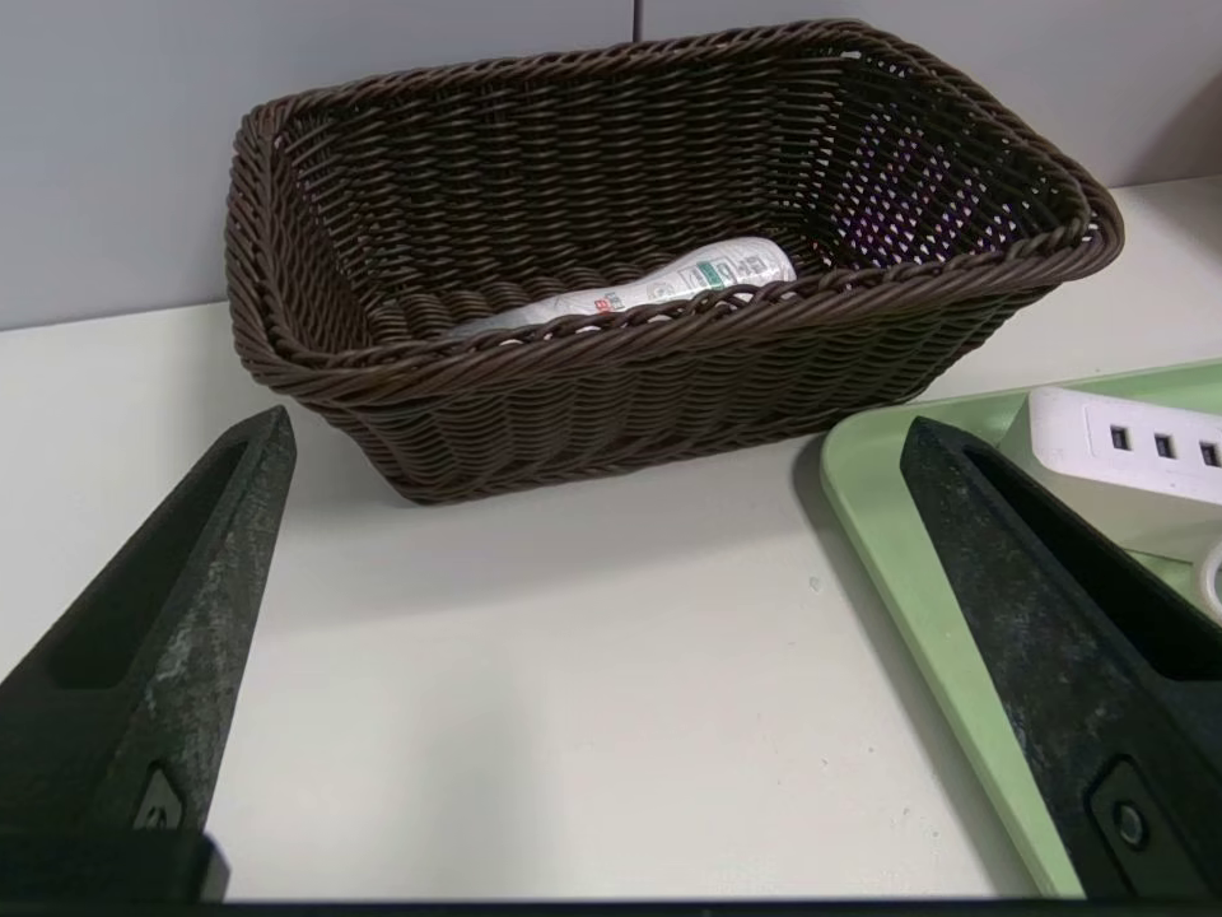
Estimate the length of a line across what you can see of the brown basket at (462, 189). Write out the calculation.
Actual size ≈ 29.7 cm
Edge pixels: (233, 319), (1088, 176)
Apparent size = √((1088 − 233)² + (319 − 176)²) = 867 px
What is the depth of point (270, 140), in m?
0.33
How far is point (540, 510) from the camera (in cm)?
32.3
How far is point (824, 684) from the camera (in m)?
0.27
